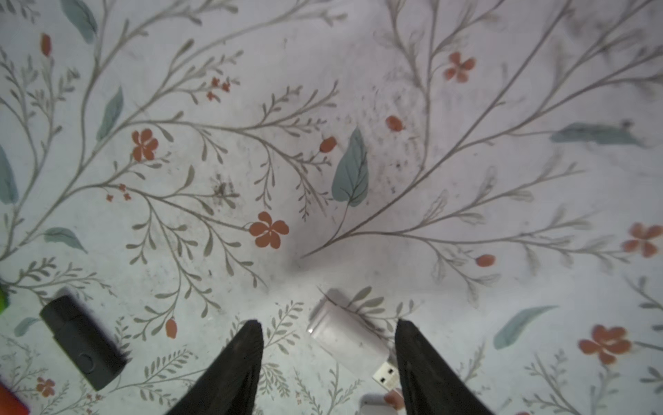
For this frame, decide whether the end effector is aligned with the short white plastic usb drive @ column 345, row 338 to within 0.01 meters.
No.
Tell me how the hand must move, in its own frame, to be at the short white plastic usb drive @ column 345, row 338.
0.008 meters to the right, 0.023 meters down and 0.015 meters forward.
